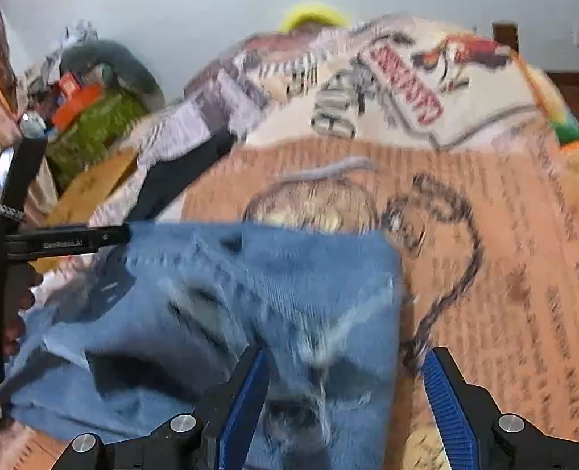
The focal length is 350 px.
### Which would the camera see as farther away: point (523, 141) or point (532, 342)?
point (523, 141)

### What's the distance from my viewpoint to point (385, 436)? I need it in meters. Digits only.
0.140

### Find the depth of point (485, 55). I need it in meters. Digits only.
0.399

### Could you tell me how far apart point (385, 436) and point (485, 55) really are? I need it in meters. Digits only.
0.498

